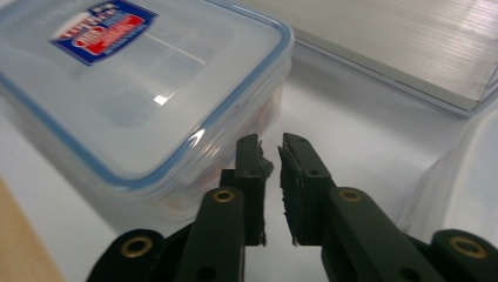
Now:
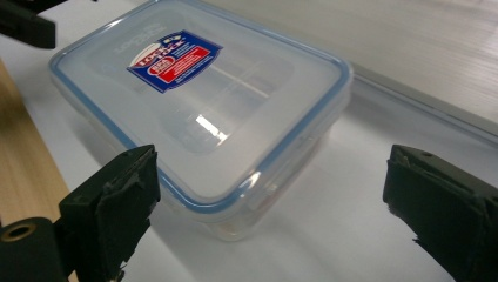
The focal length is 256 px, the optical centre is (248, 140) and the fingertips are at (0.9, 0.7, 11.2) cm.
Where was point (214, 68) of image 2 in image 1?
[149, 37]
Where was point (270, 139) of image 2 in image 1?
[206, 107]
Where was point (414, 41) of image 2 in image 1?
[365, 8]
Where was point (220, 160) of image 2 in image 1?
[151, 132]
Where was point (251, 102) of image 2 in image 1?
[188, 70]
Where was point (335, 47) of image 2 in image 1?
[287, 16]
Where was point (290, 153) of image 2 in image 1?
[227, 120]
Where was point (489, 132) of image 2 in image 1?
[432, 95]
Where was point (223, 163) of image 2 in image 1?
[155, 135]
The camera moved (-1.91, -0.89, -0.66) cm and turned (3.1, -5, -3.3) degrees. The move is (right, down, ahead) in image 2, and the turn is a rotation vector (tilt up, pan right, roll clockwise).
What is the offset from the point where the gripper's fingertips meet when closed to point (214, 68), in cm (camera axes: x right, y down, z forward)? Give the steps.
Same point in image 1: (149, 37)
Lens distortion: small
Corrected for the turn = (149, 37) rotated by (-3.1, 5, 3.3) degrees = (181, 51)
Shift in x = 181 − 214 = -33 px
Pixels from centre = 181 − 248 = -67 px
Depth = (focal length × move right − pixels from centre × move ahead) / shift = (256 × (-1.91) − (-67) × (-0.66)) / (-33) = (-488.96 − 44.22) / (-33) = -533.18 / (-33) = 16.2 cm
Right of the camera = (x − centre x) × depth / focal length = (214 − 248) × 16.2 / 256 = -2.2 cm
Down from the camera = (y − centre y) × depth / focal length = (68 − 140) × 16.2 / 256 = -4.6 cm
From the fingertips = (right, down, depth) − fingertips = (-2.2, -4.6, 16.2) − (0.9, 0.7, 11.2) = (-3.1, -5.3, 5.0) cm
Is that point where the fingertips would close? no
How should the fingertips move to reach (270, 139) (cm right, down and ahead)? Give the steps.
Same point in image 1: (206, 107)
Lens distortion: small
Corrected for the turn = (206, 107) rotated by (-3.1, 5, 3.3) degrees = (230, 120)
Shift in x = 230 − 270 = -40 px
Pixels from centre = 230 − 248 = -18 px
Depth = (focal length × move right − pixels from centre × move ahead) / shift = (256 × (-1.91) − (-18) × (-0.66)) / (-40) = (-488.96 − 11.88) / (-40) = -500.84 / (-40) = 12.5 cm
Right of the camera = (x − centre x) × depth / focal length = (270 − 248) × 12.5 / 256 = 1.1 cm
Down from the camera = (y − centre y) × depth / focal length = (139 − 140) × 12.5 / 256 = 0.0 cm
From the fingertips = (right, down, depth) − fingertips = (1.1, 0.0, 12.5) − (0.9, 0.7, 11.2) = (0.2, -0.7, 1.3) cm
Is that point where the fingertips would close? maybe
